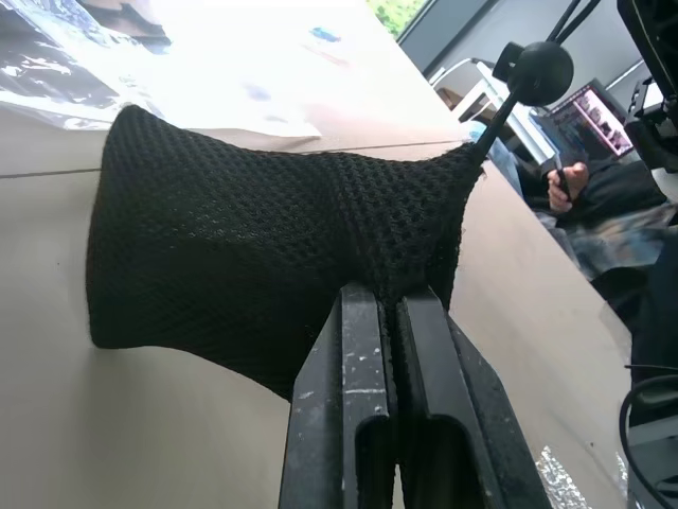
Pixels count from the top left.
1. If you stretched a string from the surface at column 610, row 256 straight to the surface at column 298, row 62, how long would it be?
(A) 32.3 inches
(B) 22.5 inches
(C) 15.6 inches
A
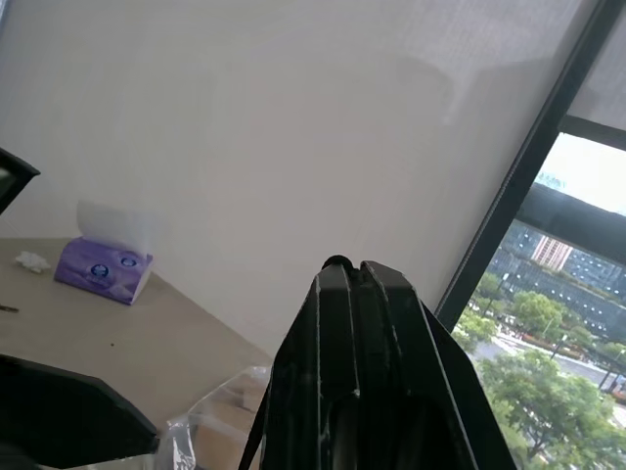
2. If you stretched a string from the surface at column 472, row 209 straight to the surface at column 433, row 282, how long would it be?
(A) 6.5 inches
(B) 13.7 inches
A
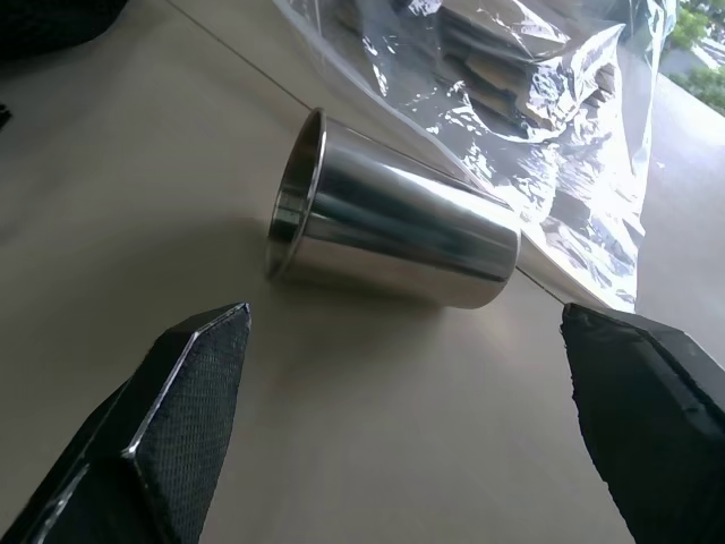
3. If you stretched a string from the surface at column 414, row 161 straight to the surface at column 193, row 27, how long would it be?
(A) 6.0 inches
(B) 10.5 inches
A
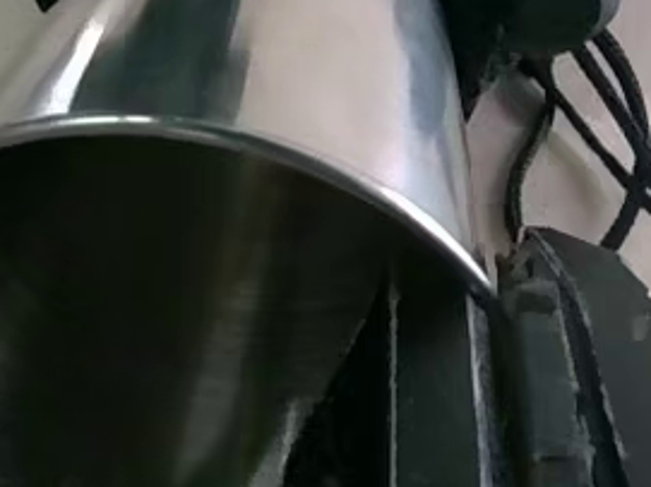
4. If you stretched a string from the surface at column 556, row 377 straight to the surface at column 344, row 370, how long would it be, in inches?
0.6 inches
